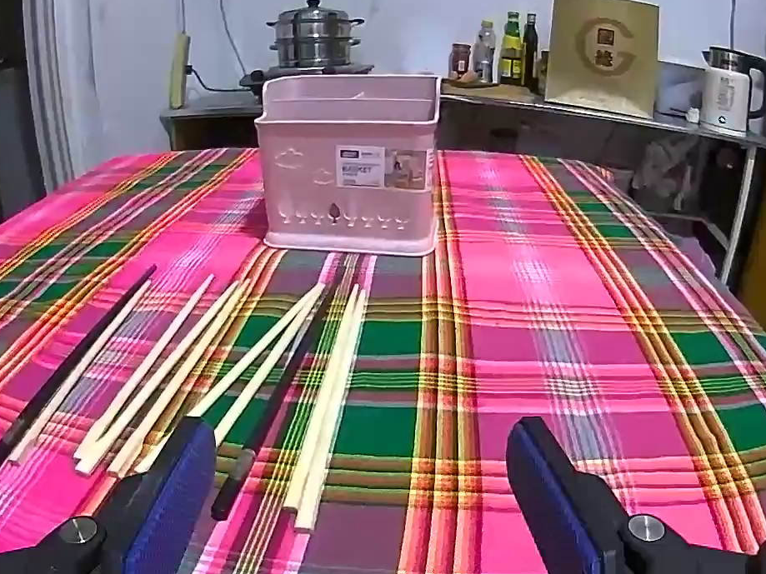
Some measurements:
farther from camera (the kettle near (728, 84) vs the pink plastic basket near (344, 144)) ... kettle
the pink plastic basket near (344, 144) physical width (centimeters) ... 14.0
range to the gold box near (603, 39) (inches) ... 42.0
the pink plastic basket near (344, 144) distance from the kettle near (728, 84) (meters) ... 1.238
